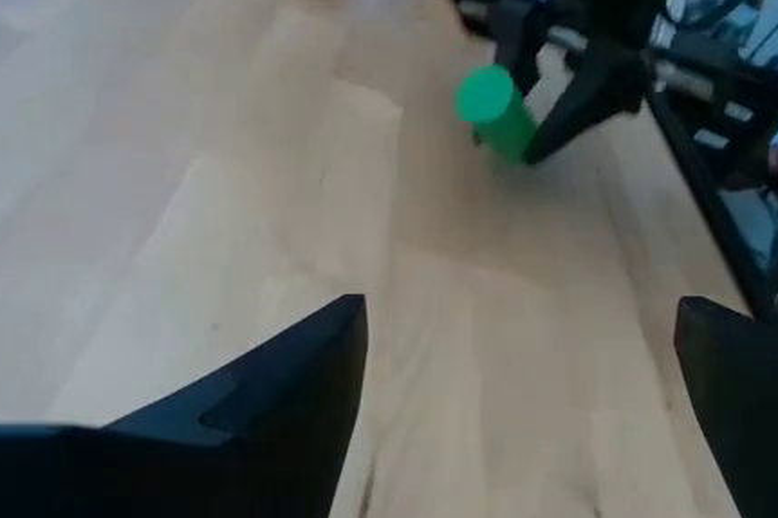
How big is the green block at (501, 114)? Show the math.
Physical size ≈ 4.7 cm
Edge pixels: (468, 78), (528, 143)
Apparent size = √((528 − 468)² + (143 − 78)²) = 88 px
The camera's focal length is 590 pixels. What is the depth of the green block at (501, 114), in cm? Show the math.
Depth = focal length × physical size / apparent size = 590 × 4.7 / 88 = 31.5 cm
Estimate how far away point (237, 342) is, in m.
0.205
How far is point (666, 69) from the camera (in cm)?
65.9
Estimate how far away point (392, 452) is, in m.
0.198
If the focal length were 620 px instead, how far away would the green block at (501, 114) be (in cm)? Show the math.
Depth = focal length × physical size / apparent size = 620 × 4.7 / 88 = 33.1 cm
